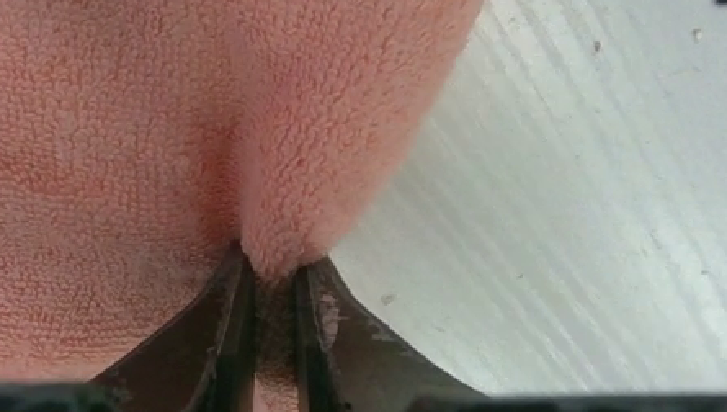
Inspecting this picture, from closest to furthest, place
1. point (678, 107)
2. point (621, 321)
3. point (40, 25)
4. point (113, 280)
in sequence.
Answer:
point (40, 25), point (113, 280), point (678, 107), point (621, 321)

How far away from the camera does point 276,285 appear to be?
130mm

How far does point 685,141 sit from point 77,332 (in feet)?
0.435

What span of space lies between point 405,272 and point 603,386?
64mm

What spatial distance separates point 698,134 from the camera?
159mm

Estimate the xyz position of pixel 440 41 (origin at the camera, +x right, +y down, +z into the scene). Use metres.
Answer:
(0.014, -0.030, 0.129)

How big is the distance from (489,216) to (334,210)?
42 millimetres

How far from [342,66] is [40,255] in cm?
6.7

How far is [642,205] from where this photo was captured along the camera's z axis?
16.4 centimetres

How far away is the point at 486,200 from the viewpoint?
0.513ft

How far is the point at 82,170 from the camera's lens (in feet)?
0.408

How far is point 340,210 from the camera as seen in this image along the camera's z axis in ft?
0.440

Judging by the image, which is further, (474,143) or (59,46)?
(474,143)

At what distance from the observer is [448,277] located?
164 millimetres

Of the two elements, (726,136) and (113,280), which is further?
(726,136)

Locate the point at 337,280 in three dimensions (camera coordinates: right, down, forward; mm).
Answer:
(-5, 12, 116)

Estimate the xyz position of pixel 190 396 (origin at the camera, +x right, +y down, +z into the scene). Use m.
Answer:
(-0.017, 0.019, 0.070)

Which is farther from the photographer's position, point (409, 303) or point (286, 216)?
point (409, 303)

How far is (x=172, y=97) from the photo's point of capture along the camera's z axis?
0.122m

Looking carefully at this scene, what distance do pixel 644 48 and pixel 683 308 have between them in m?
0.068

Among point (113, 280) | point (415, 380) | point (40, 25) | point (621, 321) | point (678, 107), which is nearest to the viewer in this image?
point (415, 380)

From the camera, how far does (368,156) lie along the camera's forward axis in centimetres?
13.2
